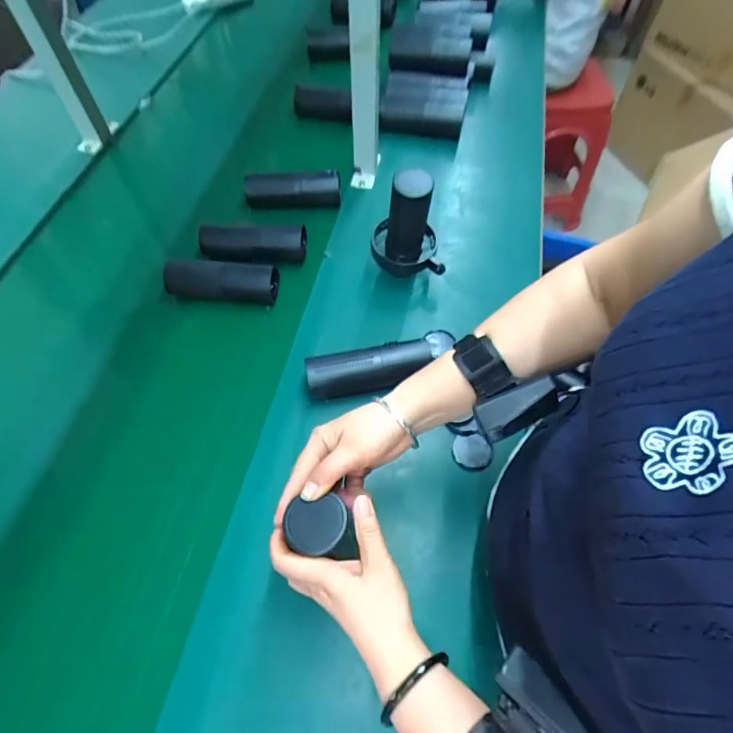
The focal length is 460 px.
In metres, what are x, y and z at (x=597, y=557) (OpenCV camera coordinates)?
(0.102, 0.084, 0.200)

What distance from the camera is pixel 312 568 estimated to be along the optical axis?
35.7 cm

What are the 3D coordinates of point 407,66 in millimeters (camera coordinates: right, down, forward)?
(91, -660, 1004)

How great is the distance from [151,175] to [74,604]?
906 millimetres

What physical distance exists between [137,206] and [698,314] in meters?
1.166

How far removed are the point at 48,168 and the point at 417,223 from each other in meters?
0.874

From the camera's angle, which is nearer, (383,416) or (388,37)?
(383,416)

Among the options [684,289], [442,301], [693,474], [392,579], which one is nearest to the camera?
[693,474]

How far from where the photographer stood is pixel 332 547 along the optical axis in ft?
1.183

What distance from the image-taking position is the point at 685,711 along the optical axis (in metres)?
0.151

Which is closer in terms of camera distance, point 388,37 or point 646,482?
point 646,482

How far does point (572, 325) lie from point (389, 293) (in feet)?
1.307

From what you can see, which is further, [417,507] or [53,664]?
[53,664]

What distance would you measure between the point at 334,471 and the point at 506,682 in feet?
0.612

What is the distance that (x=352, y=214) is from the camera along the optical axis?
82.3cm

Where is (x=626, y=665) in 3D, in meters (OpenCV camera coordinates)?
(0.098, 0.113, 0.173)

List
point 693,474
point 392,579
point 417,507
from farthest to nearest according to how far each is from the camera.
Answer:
point 417,507
point 392,579
point 693,474

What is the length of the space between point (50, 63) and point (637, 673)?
111.8cm

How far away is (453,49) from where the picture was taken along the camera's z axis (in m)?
1.028

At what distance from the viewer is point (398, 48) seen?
1.020 m

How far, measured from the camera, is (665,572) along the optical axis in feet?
0.548

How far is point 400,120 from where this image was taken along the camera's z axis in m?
0.923

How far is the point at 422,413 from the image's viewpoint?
40.2 centimetres
